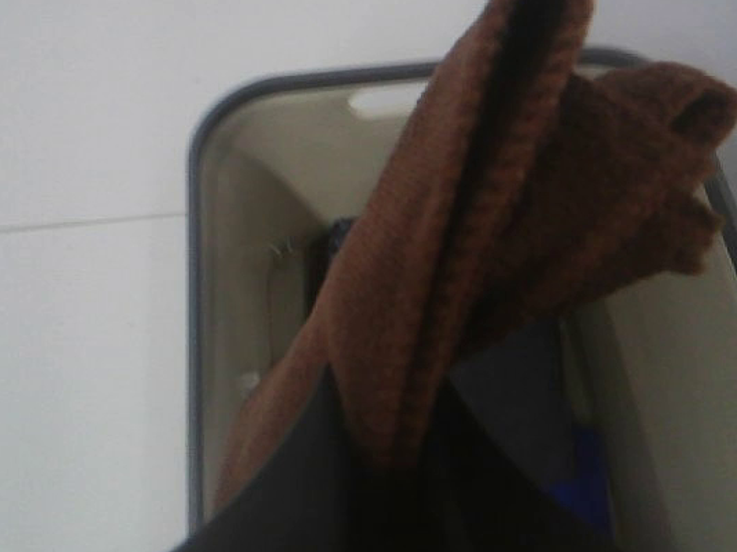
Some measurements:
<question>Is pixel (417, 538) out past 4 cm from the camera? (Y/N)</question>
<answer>Y.</answer>
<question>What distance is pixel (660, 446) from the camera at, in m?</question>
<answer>The camera is 0.365 m from pixel (660, 446).</answer>
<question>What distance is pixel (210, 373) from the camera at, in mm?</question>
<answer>297 mm or so.</answer>
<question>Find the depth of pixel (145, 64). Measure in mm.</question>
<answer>I'd say 581 mm.</answer>
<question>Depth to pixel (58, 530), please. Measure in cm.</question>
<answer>Its depth is about 46.2 cm.</answer>
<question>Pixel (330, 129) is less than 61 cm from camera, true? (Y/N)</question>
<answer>Y.</answer>
